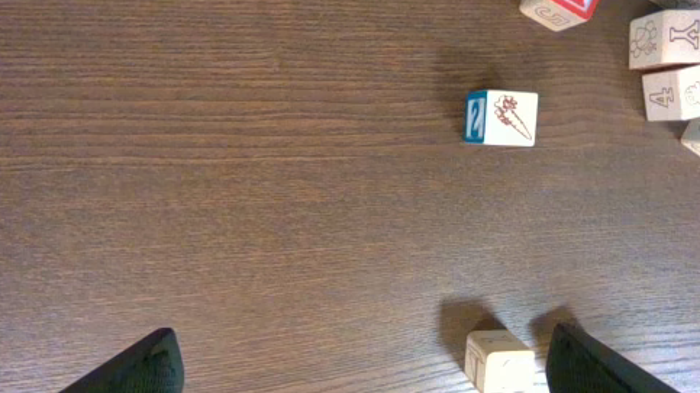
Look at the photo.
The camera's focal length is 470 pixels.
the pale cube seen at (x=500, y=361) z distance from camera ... 27cm
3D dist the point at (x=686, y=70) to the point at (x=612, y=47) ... 4cm
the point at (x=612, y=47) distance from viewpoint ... 29cm
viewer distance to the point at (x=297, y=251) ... 28cm
